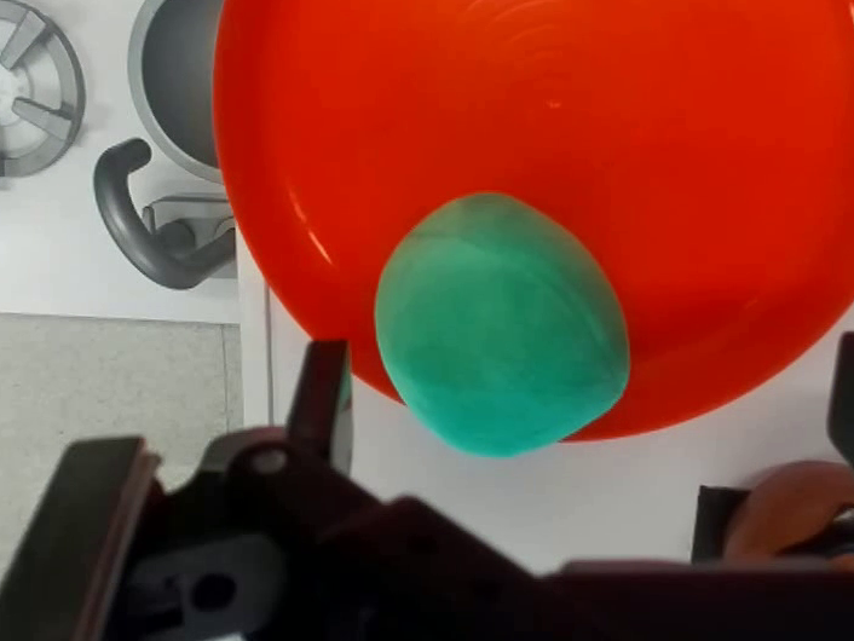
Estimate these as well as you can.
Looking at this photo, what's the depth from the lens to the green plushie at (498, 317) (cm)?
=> The green plushie at (498, 317) has a depth from the camera of 19.6 centimetres.
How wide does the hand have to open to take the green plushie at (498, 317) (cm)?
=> The real width of the green plushie at (498, 317) is roughly 5.6 centimetres.
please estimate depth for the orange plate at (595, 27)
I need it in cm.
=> The distance between the lens and the orange plate at (595, 27) is 23.8 centimetres.
